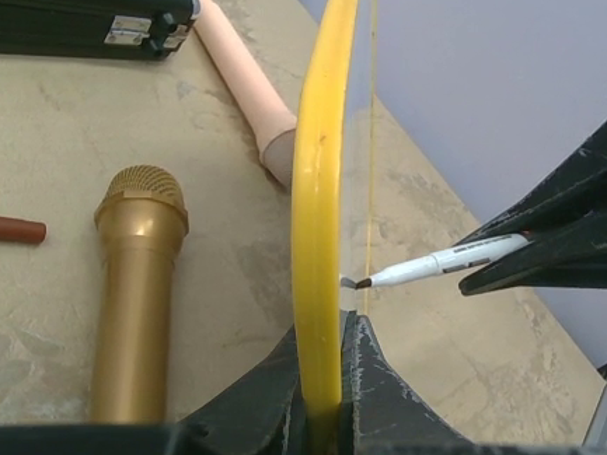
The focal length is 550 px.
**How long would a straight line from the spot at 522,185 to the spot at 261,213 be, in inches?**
15.1

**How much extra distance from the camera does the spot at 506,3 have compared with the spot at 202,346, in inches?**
12.7

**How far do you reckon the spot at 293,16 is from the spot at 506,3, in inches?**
10.7

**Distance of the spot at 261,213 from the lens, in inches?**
16.8

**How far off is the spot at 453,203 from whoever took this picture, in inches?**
26.0

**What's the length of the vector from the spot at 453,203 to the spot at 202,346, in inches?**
17.0

